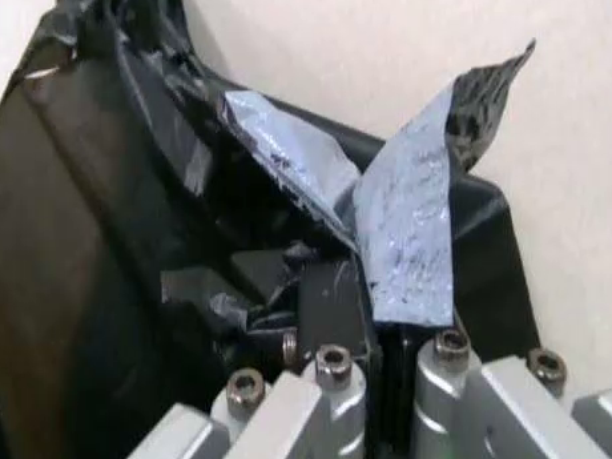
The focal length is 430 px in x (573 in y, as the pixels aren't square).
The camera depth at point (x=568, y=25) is 8 in.
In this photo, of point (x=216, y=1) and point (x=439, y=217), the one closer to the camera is point (x=439, y=217).
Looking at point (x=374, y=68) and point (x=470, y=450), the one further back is point (x=374, y=68).
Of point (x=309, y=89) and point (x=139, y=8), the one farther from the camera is point (x=309, y=89).
